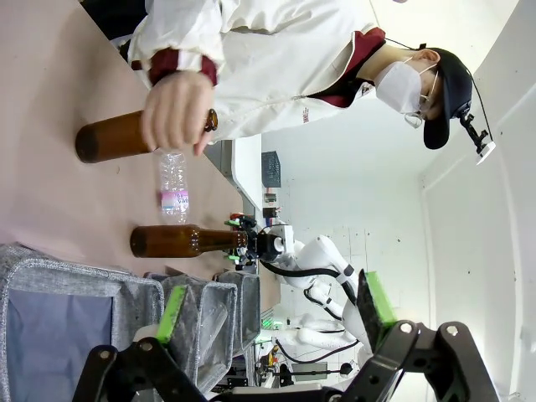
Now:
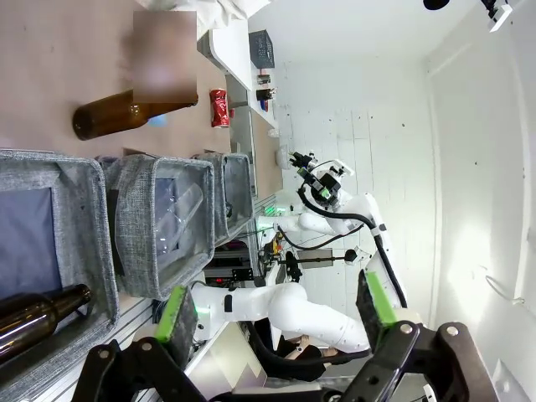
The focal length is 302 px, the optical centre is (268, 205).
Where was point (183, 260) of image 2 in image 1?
[204, 369]
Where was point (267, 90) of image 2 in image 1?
[273, 209]
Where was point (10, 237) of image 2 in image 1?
[76, 334]
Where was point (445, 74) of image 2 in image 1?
[439, 189]
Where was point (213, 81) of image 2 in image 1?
[233, 204]
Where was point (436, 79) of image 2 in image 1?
[431, 194]
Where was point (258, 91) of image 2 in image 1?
[264, 209]
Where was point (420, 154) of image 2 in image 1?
[414, 268]
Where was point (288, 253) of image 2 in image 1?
[282, 365]
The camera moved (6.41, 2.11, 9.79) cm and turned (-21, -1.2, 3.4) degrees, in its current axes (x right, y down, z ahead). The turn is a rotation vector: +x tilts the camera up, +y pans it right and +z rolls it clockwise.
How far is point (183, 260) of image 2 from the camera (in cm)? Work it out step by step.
Same point in image 1: (204, 369)
Lens distortion: too large to triangulate
Depth by eye ≈ 62.3 cm
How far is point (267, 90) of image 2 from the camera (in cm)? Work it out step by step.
Same point in image 1: (273, 209)
Lens distortion: too large to triangulate
Depth by eye ≈ 203.3 cm
